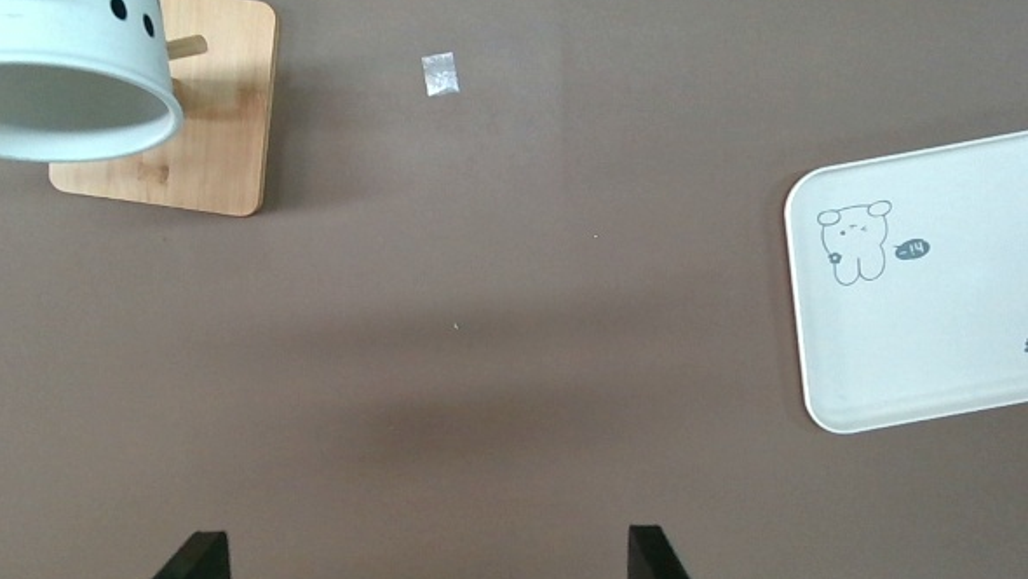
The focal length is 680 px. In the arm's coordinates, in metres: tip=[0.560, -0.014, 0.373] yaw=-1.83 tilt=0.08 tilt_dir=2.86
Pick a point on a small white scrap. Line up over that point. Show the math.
Small white scrap: pixel (441, 79)
Going straight down, the gripper lands at: (463, 285)
Offset right in the picture ≈ -0.012 m
Offset up in the picture ≈ 0.159 m
Picture right, in the arm's axes = (cos(yaw), sin(yaw)) = (cos(-1.83), sin(-1.83)) = (-0.256, -0.967)
Picture up, in the arm's axes = (-sin(yaw), cos(yaw)) = (0.967, -0.256)
Move = offset right × picture right + offset up × picture up = -0.012 × (-0.256, -0.967) + 0.159 × (0.967, -0.256) = (0.157, -0.029) m
New position = tip + move = (0.560, -0.014) + (0.157, -0.029) = (0.717, -0.043) m
Distance to move = √(0.157² + (-0.029)²) = 0.160 m
Lined up before the move (within 0.02 m)? 0.160 ≥ 0.02, so no
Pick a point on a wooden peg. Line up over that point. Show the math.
Wooden peg: pixel (189, 49)
Going straight down, the gripper lands at: (463, 285)
Offset right in the picture ≈ -0.142 m
Offset up in the picture ≈ 0.159 m
Picture right, in the arm's axes = (cos(yaw), sin(yaw)) = (cos(-1.83), sin(-1.83)) = (-0.256, -0.967)
Picture up, in the arm's axes = (-sin(yaw), cos(yaw)) = (0.967, -0.256)
Move = offset right × picture right + offset up × picture up = -0.142 × (-0.256, -0.967) + 0.159 × (0.967, -0.256) = (0.190, 0.097) m
New position = tip + move = (0.560, -0.014) + (0.190, 0.097) = (0.750, 0.083) m
Distance to move = √(0.190² + 0.097²) = 0.213 m
Lined up before the move (within 0.02 m)? 0.213 ≥ 0.02, so no
